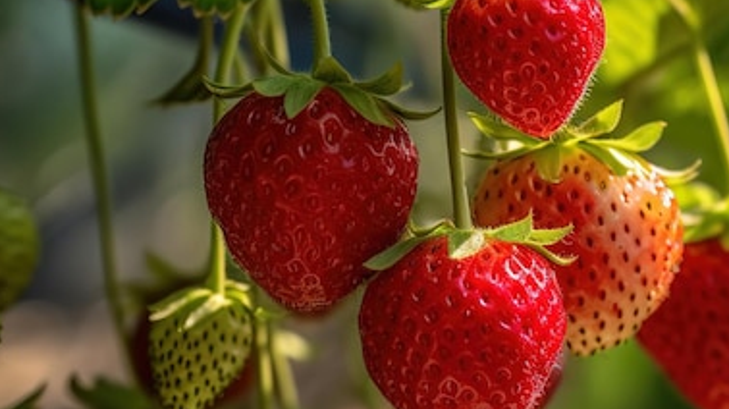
- What's the distance to the green calyx at (334, 80) from the camera position? Reply in plain English.
- In camera coordinates, the green calyx at (334, 80) has a depth of 0.359 m.
- Given 0.23 m, is the strawberry at (598, 222) nearer the camera than that? (yes/no)
- No.
- Work out how far the unripe green strawberry at (199, 346) is from the camera's viewpoint. Reply in plain English.
- The camera is separated from the unripe green strawberry at (199, 346) by 0.373 m.
- Does pixel (276, 226) fall at a range of less than 0.16 m from the camera? (yes/no)
- No.
- What's the range from the camera to the strawberry stem at (99, 174)? Reply in plain English.
- The strawberry stem at (99, 174) appears at a camera distance of 0.435 m.
- Estimate how far pixel (276, 226) lies from the strawberry stem at (99, 174) in the physical scene. Reply in plain English.
- Measured in 3D, the distance from the strawberry stem at (99, 174) to pixel (276, 226) is 0.096 m.
